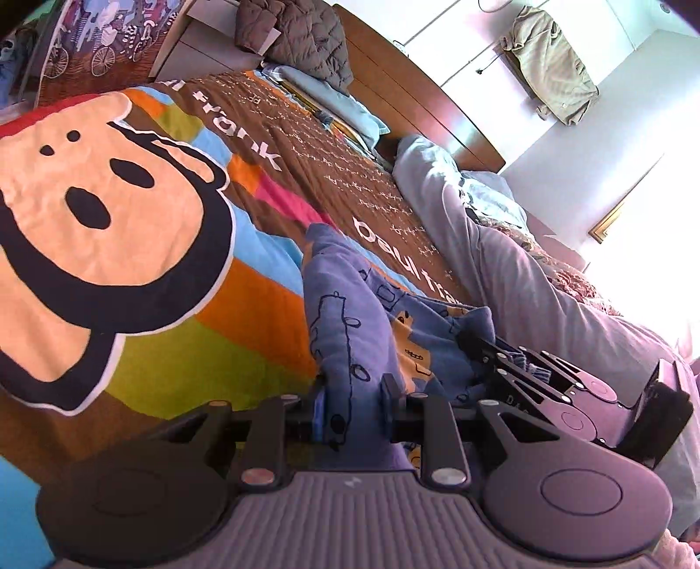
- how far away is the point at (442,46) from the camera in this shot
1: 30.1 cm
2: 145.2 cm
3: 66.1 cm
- 2
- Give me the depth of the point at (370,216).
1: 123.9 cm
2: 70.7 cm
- 2
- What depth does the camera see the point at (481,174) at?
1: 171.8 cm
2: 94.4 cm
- 1
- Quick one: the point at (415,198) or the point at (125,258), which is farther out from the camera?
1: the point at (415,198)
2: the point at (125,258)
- 1
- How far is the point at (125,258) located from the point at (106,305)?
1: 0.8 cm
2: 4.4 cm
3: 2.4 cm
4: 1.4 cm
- 2
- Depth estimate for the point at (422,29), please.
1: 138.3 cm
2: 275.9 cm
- 1
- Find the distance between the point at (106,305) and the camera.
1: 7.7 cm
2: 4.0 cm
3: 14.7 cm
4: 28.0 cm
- 3
